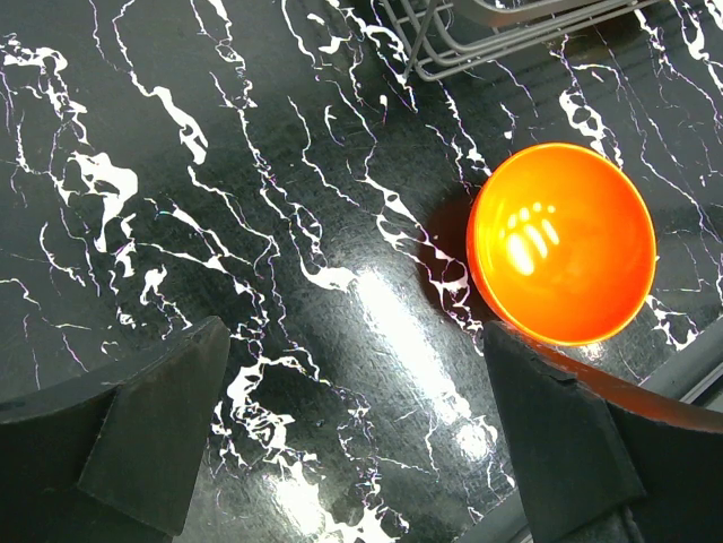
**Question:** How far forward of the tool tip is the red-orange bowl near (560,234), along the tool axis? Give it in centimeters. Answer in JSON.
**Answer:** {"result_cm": 11.4}

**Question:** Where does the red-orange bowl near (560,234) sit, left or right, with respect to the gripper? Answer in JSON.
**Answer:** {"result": "right"}

